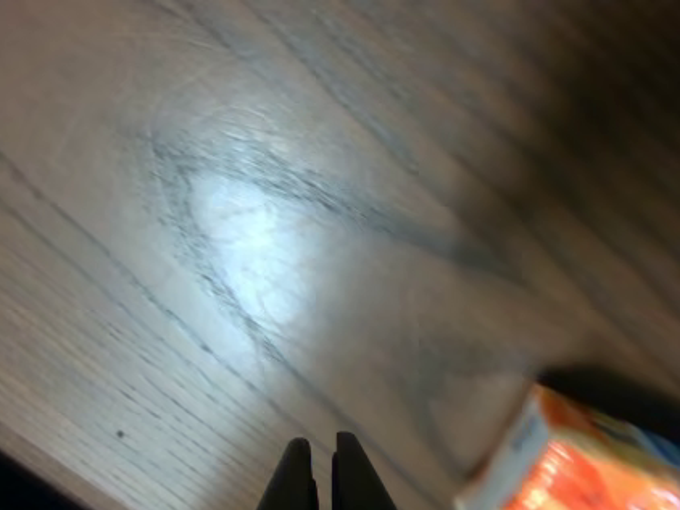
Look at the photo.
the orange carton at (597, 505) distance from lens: 13.1 centimeters
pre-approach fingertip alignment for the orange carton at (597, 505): right: 7.2 centimeters; down: 3.4 centimeters
